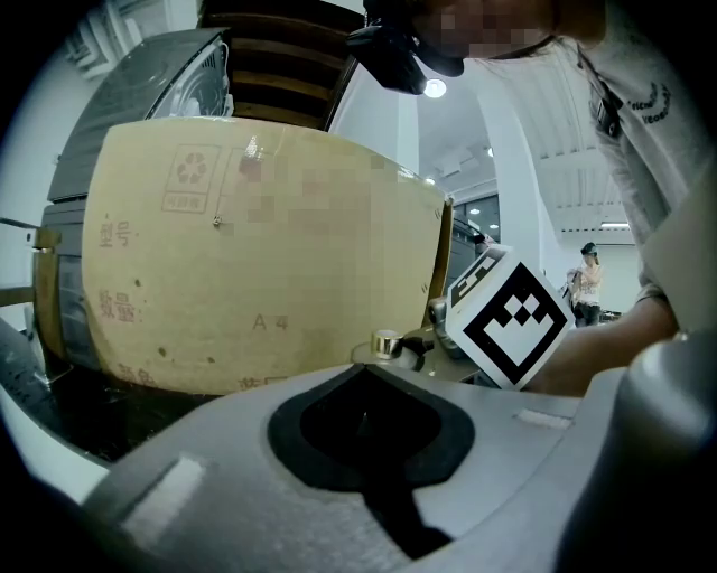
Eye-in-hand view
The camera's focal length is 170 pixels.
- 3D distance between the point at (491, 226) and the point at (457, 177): 201.0cm
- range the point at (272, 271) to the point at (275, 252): 1.8cm
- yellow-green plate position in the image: not in view
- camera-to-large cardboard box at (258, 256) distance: 14.3cm
